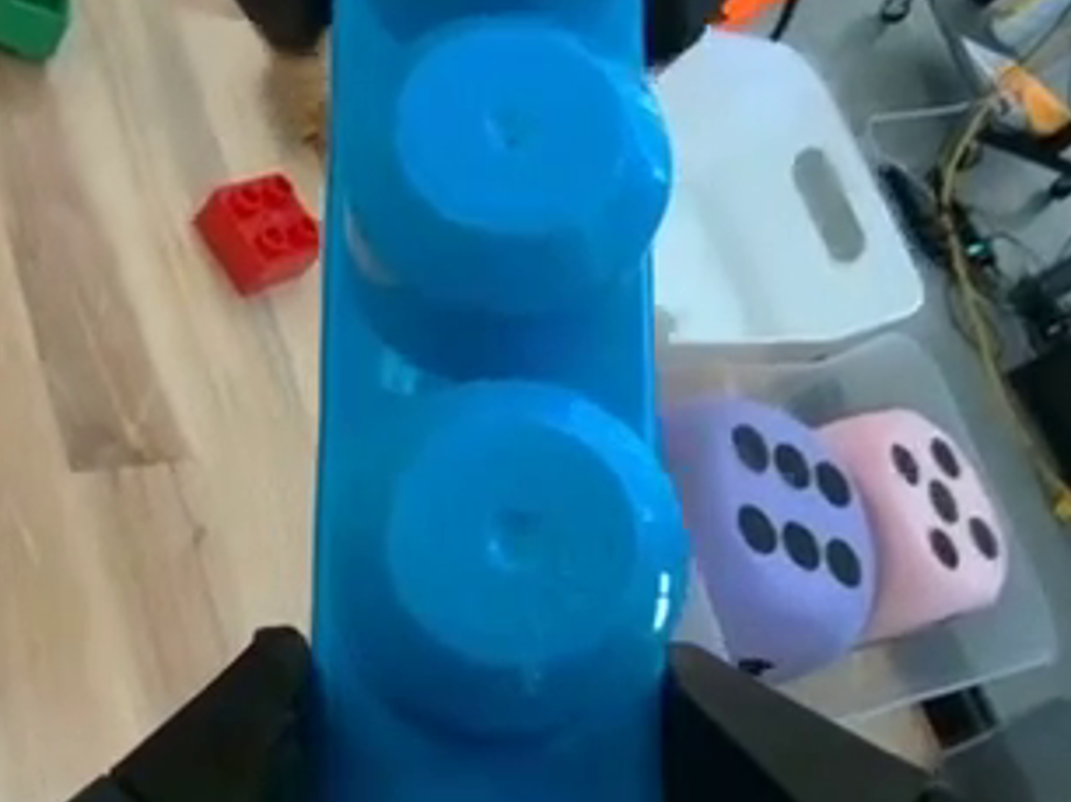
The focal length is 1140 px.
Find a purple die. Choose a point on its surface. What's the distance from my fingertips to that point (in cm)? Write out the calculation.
Where the fingertips would meet: pixel (487, 686), depth ≈ 10.9 cm
Purple die: pixel (768, 492), depth ≈ 36.0 cm
Forward = object depth − fingertip depth = 36.0 − 10.9 = 25.1 cm
Right of the fingertips ≈ 11.3 cm
Down from the fingertips ≈ -1.8 cm
Straight-line distance = √(forward² + right² + down²) = √(25.1² + 11.3² + (-1.8)²) = 27.6 cm
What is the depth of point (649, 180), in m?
0.094
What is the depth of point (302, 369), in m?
0.394
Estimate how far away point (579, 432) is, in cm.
8.4
